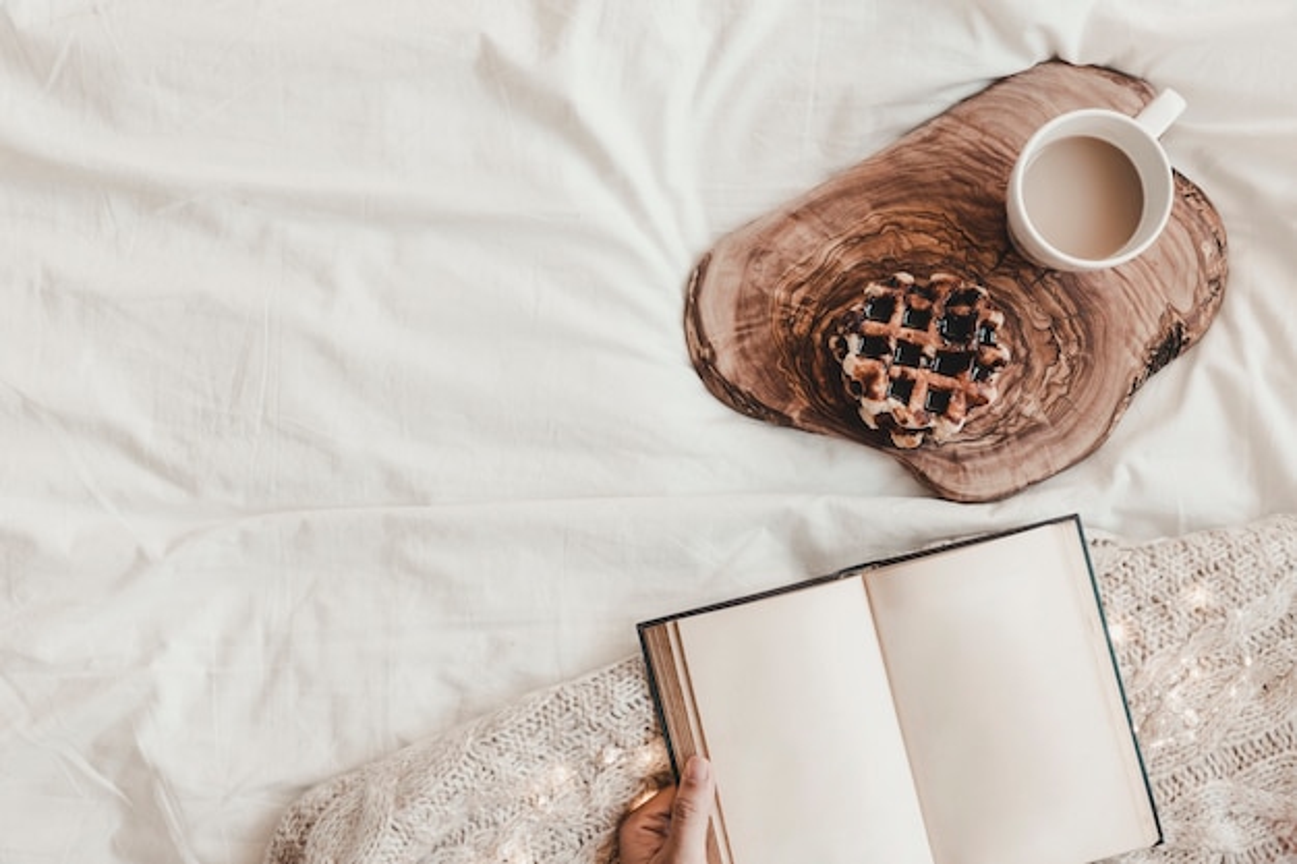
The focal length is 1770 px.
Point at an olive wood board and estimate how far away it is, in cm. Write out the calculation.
Location: (962, 239)
Edge pixels: (684, 318), (1227, 268)
Size in pixels = sqrt((1227 - 684)^2 + (318 - 268)^2) = 545 px
True size ≈ 28.7 cm
Depth = focal length * true size / size in pixels = 1770 * 28.7 / 545 = 93.2 cm
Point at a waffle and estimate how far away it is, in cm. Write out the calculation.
Location: (920, 355)
Edge pixels: (860, 417), (983, 289)
Size in pixels = sqrt((983 - 860)^2 + (417 - 289)^2) = 178 px
True size ≈ 9.0 cm
Depth = focal length * true size / size in pixels = 1770 * 9.0 / 178 = 89.5 cm
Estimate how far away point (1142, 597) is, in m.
0.918
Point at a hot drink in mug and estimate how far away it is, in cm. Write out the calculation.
Location: (1092, 187)
Edge pixels: (1024, 255), (1184, 100)
Size in pixels = sqrt((1184 - 1024)^2 + (255 - 100)^2) = 223 px
True size ≈ 11.5 cm
Depth = focal length * true size / size in pixels = 1770 * 11.5 / 223 = 91.3 cm
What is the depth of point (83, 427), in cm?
93.1
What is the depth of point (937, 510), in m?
0.925
